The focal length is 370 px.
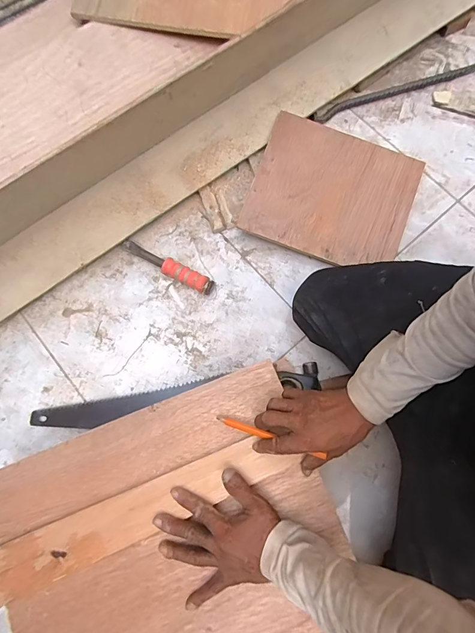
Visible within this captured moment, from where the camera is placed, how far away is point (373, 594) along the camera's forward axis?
1.128ft

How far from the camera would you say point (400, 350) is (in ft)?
1.43

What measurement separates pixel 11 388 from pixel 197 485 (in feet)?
1.34

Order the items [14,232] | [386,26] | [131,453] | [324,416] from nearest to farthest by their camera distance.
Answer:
[324,416] → [131,453] → [14,232] → [386,26]

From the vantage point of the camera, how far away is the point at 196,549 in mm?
479

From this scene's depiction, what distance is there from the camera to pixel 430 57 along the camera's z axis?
0.81m

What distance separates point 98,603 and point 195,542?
6.22 inches

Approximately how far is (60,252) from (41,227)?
0.06 m

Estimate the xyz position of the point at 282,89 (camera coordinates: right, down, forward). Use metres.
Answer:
(0.090, -0.451, 0.727)

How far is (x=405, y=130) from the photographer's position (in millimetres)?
772

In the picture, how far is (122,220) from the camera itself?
705 mm

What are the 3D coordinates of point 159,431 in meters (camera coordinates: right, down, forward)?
(-0.115, 0.168, 0.538)

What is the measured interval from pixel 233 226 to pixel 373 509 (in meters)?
0.56

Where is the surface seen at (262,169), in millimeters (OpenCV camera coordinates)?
(49, -283, 707)

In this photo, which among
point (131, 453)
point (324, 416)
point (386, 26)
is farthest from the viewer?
point (386, 26)

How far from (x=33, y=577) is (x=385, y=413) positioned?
509 millimetres

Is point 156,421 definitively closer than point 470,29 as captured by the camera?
Yes

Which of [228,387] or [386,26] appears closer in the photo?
[228,387]

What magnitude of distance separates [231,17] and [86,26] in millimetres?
268

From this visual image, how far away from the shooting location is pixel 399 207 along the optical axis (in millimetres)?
707

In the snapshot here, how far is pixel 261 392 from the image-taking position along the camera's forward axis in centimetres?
55.3

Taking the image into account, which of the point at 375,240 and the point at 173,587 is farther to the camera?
the point at 375,240

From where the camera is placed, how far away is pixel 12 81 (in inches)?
26.27
